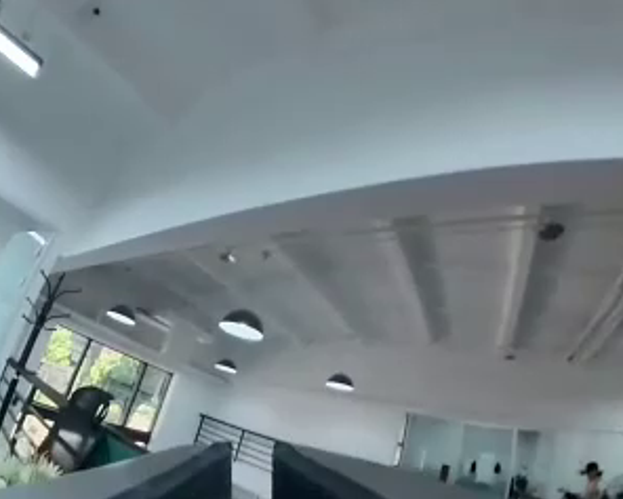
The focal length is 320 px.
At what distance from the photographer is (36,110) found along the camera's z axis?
7.618ft

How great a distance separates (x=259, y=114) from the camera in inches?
79.78

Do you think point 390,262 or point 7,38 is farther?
point 390,262

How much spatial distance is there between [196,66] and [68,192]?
1.823 metres

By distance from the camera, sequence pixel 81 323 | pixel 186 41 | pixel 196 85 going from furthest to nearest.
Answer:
pixel 81 323 > pixel 196 85 > pixel 186 41

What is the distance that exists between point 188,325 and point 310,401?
9.094ft

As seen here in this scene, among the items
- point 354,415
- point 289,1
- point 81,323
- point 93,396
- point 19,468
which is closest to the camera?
point 19,468

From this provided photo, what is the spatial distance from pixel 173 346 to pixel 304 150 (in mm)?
5100

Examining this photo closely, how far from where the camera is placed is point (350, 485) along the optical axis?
6.7cm

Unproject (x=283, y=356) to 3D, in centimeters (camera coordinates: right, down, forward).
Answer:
(-53.2, 216.8, 615.5)

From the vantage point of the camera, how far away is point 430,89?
139.9cm

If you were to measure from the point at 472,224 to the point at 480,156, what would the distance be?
2.220 m

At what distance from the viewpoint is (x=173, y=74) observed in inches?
98.42

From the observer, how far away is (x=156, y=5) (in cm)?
199.1

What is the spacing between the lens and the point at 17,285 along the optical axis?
7.374 feet

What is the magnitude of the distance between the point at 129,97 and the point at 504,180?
298.5 centimetres

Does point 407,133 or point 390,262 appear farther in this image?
point 390,262

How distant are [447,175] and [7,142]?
11.609 ft

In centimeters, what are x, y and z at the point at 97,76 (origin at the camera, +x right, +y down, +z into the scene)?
(-184.0, -165.0, 231.9)

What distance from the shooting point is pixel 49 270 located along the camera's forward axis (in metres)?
2.455

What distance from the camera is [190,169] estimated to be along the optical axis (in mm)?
2065

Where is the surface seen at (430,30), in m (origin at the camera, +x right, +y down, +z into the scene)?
(0.736, -1.283, 1.714)

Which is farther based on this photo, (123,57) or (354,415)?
(354,415)
